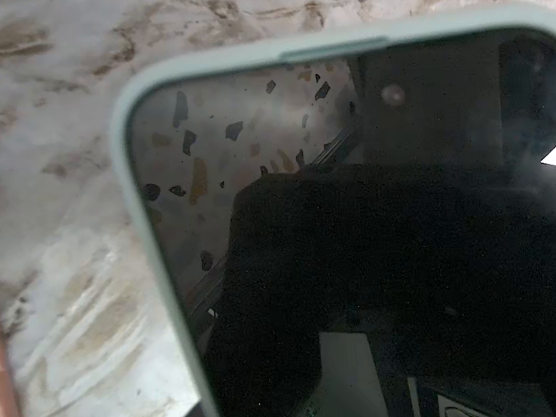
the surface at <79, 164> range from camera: 19.0 cm.
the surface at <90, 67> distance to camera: 18.8 cm.
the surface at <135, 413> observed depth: 19.9 cm.
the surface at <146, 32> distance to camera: 18.8 cm.
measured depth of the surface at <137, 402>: 19.8 cm.
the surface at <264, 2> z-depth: 19.0 cm.
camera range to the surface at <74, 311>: 19.4 cm.
